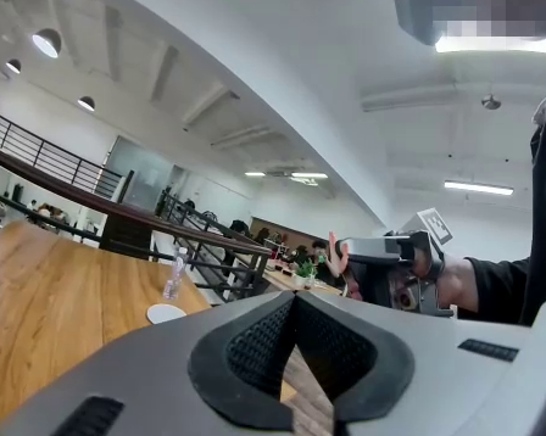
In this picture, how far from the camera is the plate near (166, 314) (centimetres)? 60.0
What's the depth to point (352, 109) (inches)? 81.2
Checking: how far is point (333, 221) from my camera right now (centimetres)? 478.0
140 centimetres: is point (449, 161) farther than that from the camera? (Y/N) Y
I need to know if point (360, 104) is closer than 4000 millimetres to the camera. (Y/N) Y
